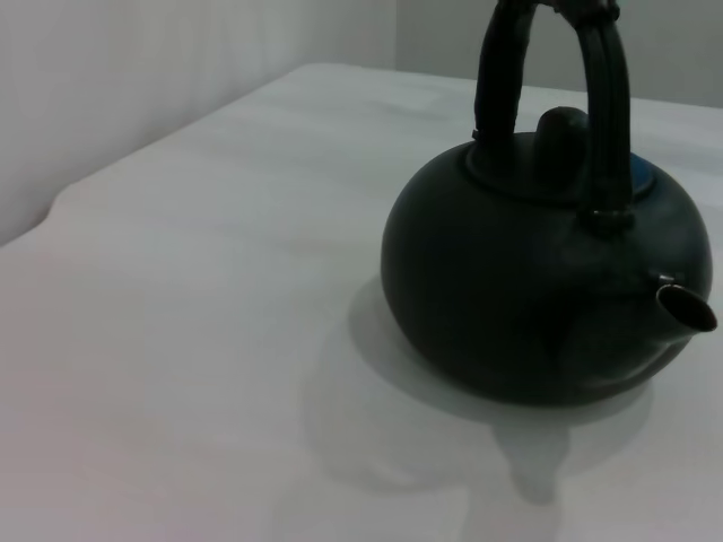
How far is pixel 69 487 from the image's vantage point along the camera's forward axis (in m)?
0.245

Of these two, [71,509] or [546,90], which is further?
[546,90]

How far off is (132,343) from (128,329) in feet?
0.041

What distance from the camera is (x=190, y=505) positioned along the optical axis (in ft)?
0.782

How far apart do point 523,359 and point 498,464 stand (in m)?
0.041

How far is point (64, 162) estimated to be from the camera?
46.7cm

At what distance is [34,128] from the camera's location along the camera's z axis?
43.5 centimetres

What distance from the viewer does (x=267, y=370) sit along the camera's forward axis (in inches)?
11.85

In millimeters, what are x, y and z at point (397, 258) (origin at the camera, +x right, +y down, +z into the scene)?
(17, -7, 278)

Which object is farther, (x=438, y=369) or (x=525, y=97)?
(x=525, y=97)

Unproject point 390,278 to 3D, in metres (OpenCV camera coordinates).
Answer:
(0.015, 0.002, 0.286)

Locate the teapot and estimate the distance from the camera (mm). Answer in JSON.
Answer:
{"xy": [531, 294], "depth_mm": 237}

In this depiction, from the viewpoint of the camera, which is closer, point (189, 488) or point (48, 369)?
point (189, 488)

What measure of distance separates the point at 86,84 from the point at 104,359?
241 mm

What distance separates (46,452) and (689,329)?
223 millimetres

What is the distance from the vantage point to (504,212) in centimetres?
24.8

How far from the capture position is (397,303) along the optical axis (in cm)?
28.4

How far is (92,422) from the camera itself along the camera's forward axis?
0.895 feet
